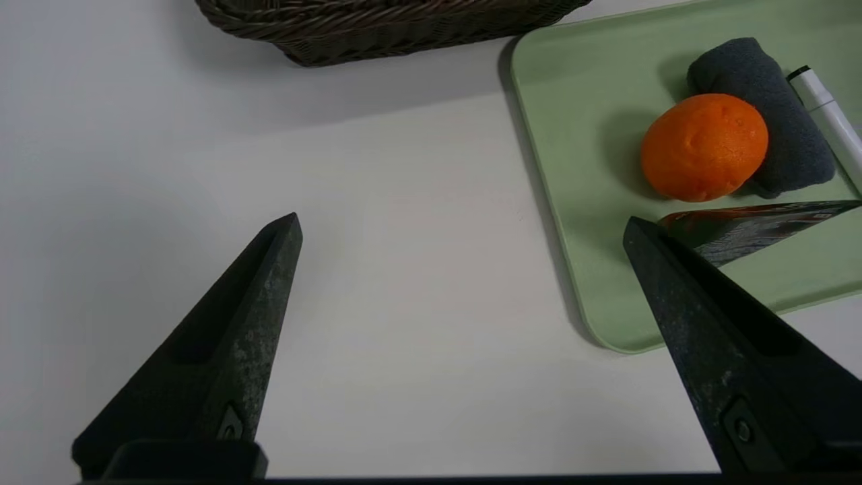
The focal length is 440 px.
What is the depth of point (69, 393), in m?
0.297
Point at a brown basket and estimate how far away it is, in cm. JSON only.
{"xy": [324, 31], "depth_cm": 25.4}
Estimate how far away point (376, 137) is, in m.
0.344
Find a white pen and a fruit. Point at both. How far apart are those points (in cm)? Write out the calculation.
White pen: pixel (818, 102), depth ≈ 35.4 cm
Fruit: pixel (704, 145), depth ≈ 28.2 cm
Difference across the image ≈ 14.9 cm
Depth difference = 35.4 − 28.2 = 7.2 cm
Straight-line distance = √(difference across the image² + depth difference²) = √(14.9² + 7.2²) = 16.5 cm
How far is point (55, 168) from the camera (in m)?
0.325
